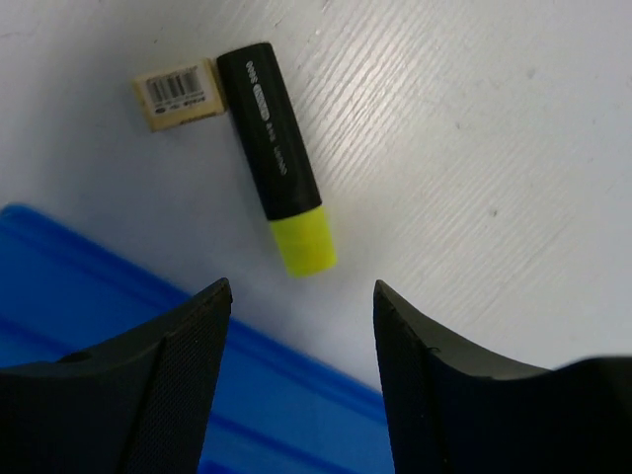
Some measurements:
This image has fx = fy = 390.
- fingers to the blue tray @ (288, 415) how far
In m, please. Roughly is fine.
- About 0.07 metres
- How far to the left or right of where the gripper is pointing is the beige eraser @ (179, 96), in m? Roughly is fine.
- 0.05 metres left
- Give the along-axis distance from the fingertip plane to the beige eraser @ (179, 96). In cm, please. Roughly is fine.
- About 6 centimetres
